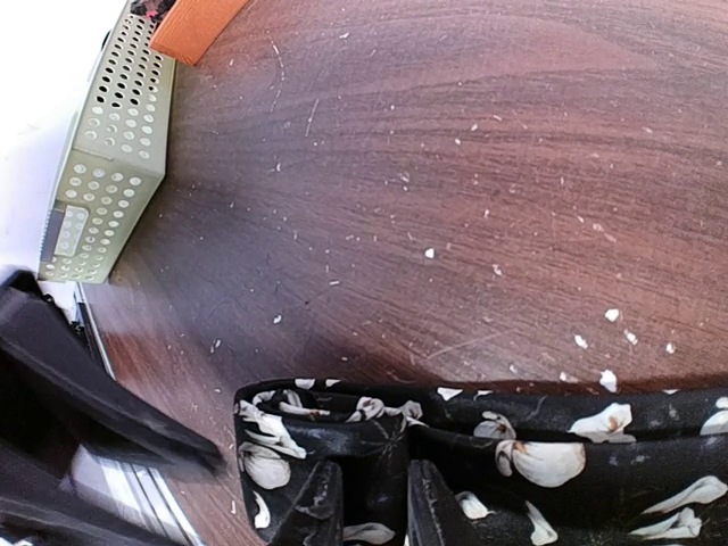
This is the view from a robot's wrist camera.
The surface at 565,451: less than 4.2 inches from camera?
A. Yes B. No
A.
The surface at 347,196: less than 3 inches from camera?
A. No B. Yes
A.
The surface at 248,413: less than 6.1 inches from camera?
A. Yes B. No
A.
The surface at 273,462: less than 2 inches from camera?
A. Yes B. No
B.
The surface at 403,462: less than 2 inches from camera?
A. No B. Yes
A.
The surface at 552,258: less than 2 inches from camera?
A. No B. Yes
A.
